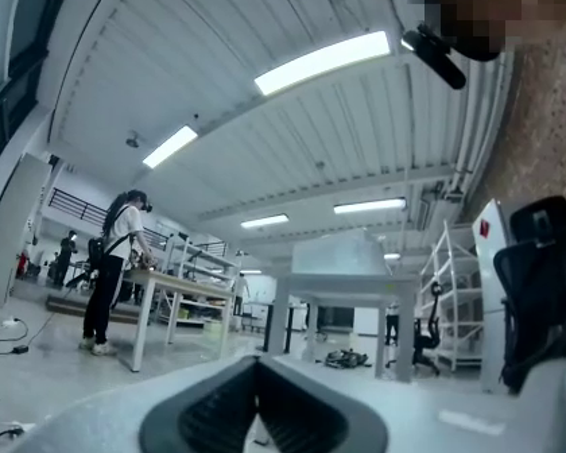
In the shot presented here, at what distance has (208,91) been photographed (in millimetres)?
2012

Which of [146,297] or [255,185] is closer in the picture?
[146,297]

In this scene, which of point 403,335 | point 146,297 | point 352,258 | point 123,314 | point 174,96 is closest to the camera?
point 403,335

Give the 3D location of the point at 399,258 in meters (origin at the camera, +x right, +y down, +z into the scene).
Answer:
(3.107, 0.757, 5.130)

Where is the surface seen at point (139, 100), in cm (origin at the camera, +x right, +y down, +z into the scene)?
(-167.2, -164.0, 197.2)

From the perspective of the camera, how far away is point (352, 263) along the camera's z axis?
87.5 centimetres

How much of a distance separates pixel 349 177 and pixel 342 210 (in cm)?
57.8

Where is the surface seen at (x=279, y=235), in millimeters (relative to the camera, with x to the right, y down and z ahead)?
(-82, 224, 5304)

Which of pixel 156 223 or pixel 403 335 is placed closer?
pixel 403 335

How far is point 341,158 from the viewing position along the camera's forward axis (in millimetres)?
2933

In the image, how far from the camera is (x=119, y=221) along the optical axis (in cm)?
135.5

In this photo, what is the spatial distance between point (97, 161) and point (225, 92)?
281.6cm

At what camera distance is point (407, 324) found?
61.2 centimetres

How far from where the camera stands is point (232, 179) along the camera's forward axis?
348.7 centimetres

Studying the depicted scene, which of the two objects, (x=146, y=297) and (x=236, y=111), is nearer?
(x=146, y=297)

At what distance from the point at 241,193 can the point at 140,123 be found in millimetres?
2099

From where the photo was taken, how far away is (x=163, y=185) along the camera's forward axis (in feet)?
11.809

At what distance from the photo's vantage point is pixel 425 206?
10.587 feet

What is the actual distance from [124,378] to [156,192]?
385.3 centimetres

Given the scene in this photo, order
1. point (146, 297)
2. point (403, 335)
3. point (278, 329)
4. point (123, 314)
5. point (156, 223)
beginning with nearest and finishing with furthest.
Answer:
point (403, 335), point (278, 329), point (146, 297), point (123, 314), point (156, 223)

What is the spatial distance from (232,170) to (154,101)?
61.31 inches

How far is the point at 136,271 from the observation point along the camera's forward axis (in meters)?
1.262

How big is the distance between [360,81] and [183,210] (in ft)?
14.026
